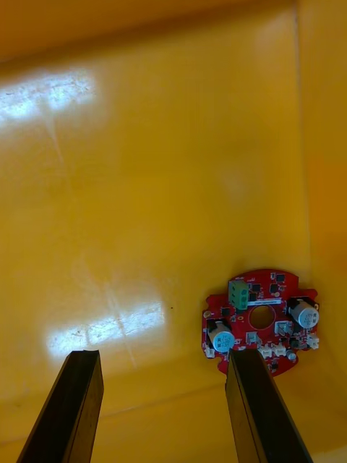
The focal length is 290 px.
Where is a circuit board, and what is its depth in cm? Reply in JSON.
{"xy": [274, 314], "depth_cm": 21.7}
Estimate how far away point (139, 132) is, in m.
0.167
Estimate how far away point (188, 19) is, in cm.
14.9
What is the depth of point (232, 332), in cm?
21.0
